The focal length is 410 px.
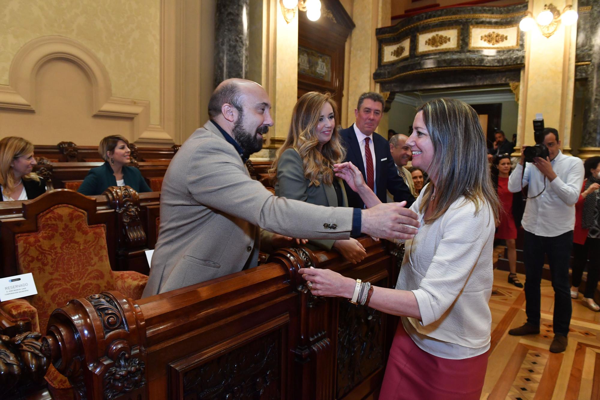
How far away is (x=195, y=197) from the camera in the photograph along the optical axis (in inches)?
51.9

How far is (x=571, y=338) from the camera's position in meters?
3.23

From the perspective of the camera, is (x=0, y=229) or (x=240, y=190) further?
(x=0, y=229)

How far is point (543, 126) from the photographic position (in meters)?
2.99

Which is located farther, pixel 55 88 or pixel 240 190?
pixel 55 88

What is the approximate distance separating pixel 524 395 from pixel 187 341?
2.28 meters

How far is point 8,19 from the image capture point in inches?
173

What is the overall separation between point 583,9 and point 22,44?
7.96 meters

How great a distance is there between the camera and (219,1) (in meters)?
5.84

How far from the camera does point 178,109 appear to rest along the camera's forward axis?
6020 millimetres

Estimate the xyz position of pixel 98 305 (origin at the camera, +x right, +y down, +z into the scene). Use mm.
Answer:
(-459, 241, 924)

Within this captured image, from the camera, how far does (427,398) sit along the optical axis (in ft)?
4.40

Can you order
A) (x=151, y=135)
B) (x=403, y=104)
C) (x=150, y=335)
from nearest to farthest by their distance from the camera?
(x=150, y=335), (x=151, y=135), (x=403, y=104)

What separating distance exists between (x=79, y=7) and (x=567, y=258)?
5699 mm

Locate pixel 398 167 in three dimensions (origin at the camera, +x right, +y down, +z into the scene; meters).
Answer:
(0.89, -0.29, 3.67)

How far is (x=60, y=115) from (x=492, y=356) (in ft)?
17.3

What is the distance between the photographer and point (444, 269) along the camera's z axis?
1162 millimetres

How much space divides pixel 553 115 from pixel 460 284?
21.9 feet

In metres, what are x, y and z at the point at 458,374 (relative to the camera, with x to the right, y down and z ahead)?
(0.51, 0.56, 1.30)

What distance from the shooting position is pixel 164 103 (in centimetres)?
582

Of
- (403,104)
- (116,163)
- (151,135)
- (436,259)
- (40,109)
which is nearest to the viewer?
(436,259)

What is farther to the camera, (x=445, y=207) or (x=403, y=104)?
(x=403, y=104)

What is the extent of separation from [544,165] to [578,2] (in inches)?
211
